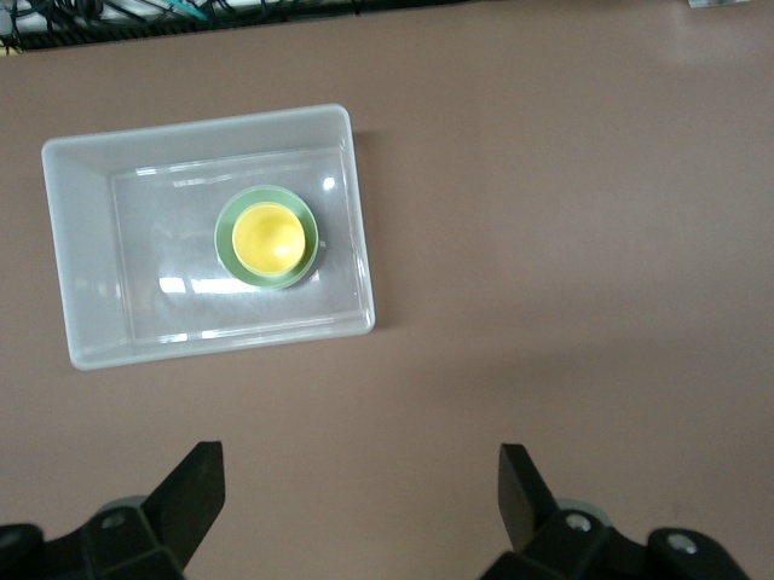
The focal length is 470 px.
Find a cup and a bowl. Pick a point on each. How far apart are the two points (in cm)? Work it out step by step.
Cup: pixel (266, 236), depth ≈ 55.2 cm
Bowl: pixel (308, 259), depth ≈ 56.2 cm
Difference in the image plane ≈ 5.5 cm
Depth difference = 56.2 - 55.2 = 1.0 cm
Distance = √(difference in the image plane² + depth difference²) = √(5.5² + 1.0²) = 5.6 cm
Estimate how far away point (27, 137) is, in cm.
57.0
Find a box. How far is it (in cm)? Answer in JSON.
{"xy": [85, 266], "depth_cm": 52.2}
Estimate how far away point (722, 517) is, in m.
0.606
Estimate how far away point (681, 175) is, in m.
0.599
